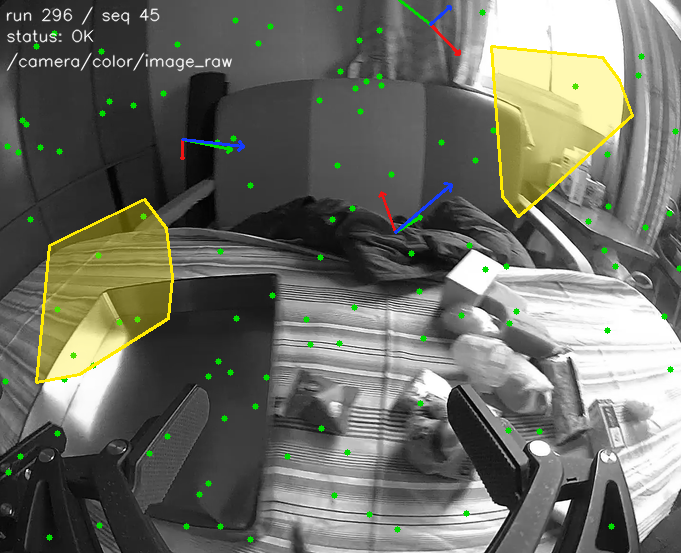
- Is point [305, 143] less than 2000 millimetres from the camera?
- Yes.
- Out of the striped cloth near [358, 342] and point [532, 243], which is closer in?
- Should be the striped cloth near [358, 342].
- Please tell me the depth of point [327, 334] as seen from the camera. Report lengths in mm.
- The depth is 340 millimetres.
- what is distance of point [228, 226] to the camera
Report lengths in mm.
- The camera is 1079 millimetres from point [228, 226].
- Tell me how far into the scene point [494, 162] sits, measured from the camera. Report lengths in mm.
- I'd say 859 millimetres.
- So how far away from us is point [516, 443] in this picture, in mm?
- Depth: 64 millimetres.
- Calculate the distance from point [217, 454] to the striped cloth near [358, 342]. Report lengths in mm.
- It comes to 196 millimetres.
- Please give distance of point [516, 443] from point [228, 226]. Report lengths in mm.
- My estimate is 1156 millimetres.
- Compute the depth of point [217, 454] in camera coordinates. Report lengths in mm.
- Estimated at 207 millimetres.
